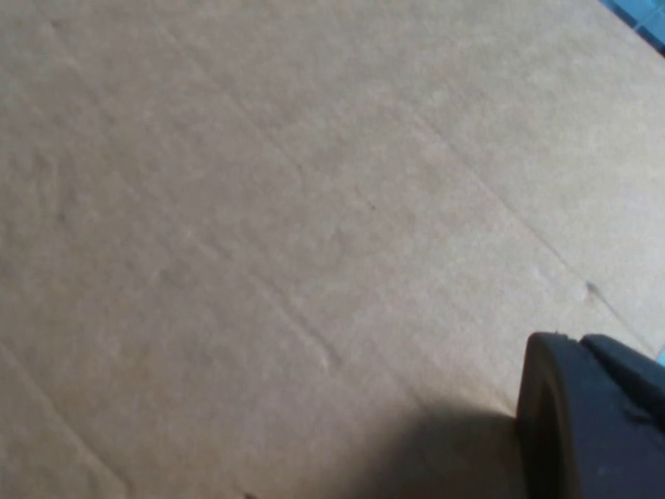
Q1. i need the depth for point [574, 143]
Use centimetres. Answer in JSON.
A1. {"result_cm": 25.3}

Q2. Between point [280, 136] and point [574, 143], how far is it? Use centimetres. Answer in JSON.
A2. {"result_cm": 12.3}

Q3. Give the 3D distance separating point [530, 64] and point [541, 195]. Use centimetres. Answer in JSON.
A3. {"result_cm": 7.3}

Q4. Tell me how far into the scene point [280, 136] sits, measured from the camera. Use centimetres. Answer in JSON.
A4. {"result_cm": 20.7}

